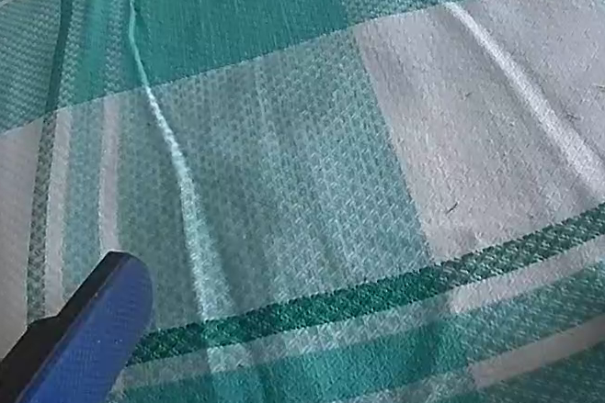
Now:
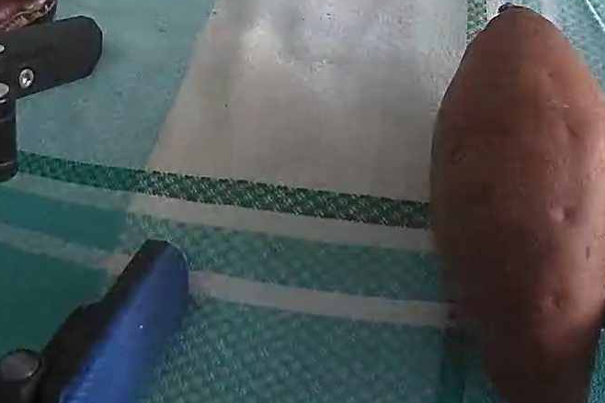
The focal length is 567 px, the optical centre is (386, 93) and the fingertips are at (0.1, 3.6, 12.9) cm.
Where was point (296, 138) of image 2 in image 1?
out of view
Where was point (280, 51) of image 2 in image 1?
out of view
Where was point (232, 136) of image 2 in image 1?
out of view
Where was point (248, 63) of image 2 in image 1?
out of view
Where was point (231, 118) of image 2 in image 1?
out of view
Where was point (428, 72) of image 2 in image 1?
[8, 229]
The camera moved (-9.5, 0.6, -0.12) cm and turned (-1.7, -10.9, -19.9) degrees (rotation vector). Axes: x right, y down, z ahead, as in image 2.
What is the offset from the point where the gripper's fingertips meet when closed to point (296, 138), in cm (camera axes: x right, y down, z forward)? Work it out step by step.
In image 1: out of view, so can't triangulate
Depth ≈ 13.5 cm
Right of the camera = (x - centre x) · depth / focal length = (296 - 386) · 13.5 / 567 = -2.1 cm
Down from the camera = (y - centre y) · depth / focal length = (138 - 93) · 13.5 / 567 = 1.1 cm
From the fingertips = (right, down, depth) - fingertips = (-2.1, 1.1, 13.5) - (0.1, 3.6, 12.9) = (-2.2, -2.5, 0.6) cm
Between the fingers? no
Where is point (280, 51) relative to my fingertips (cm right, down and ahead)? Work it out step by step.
In image 1: out of view, so can't triangulate
Depth ≈ 15.4 cm
Right of the camera = (x - centre x) · depth / focal length = (280 - 386) · 15.4 / 567 = -2.9 cm
Down from the camera = (y - centre y) · depth / focal length = (51 - 93) · 15.4 / 567 = -1.1 cm
From the fingertips = (right, down, depth) - fingertips = (-2.9, -1.1, 15.4) - (0.1, 3.6, 12.9) = (-3.0, -4.7, 2.5) cm
Between the fingers? no
